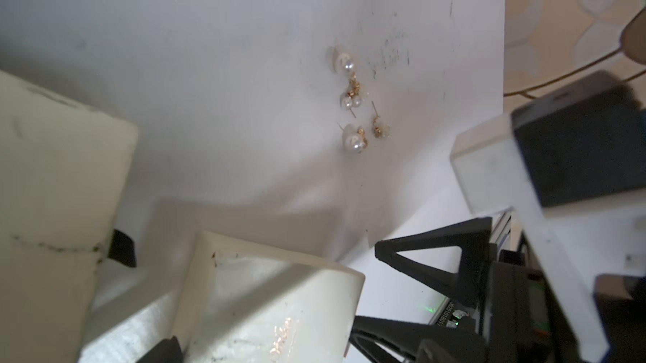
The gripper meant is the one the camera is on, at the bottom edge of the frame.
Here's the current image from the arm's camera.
<question>How far left or right of the fingertips is the gold earring located at (x=382, y=128) (cm)?</question>
<answer>Right by 6.6 centimeters.</answer>
